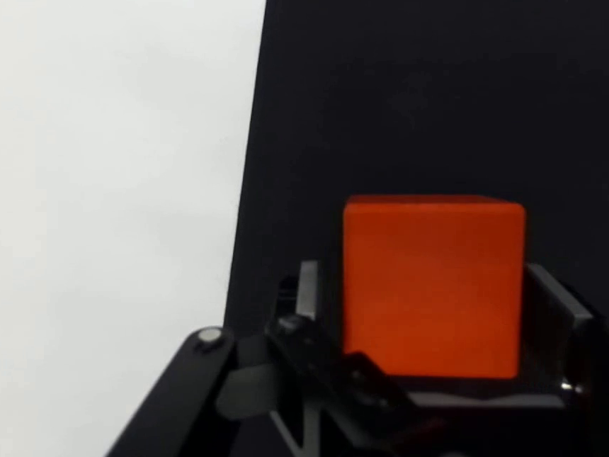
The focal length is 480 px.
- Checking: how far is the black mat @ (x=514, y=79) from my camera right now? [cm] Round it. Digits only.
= 17
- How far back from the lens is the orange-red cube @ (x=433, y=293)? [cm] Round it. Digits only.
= 14
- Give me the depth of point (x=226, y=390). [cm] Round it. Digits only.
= 11
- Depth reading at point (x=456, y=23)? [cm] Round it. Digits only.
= 17
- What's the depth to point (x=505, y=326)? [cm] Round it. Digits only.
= 14
